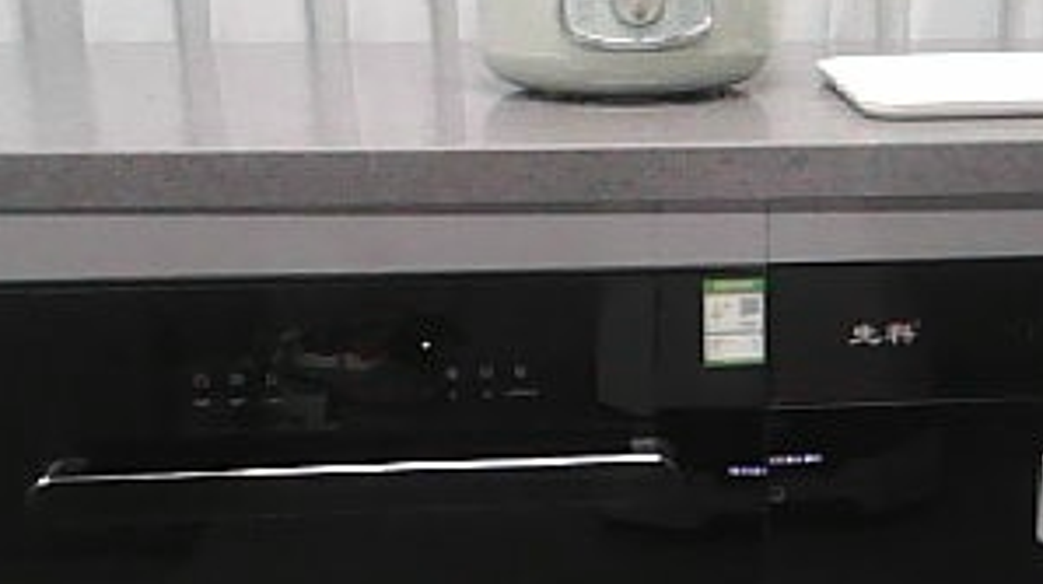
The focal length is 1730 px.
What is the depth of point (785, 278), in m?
1.25
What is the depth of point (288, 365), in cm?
122.9
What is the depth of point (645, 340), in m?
1.25
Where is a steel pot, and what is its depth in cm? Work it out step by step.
Location: (603, 5)
Edges: (481, 6), (768, 6)
Size in pixels = 768 - 481 = 287 px
Real size: about 22.9 cm
Distance from the camera = focal length * real size / size in pixels = 1730 * 22.9 / 287 = 138.0 cm
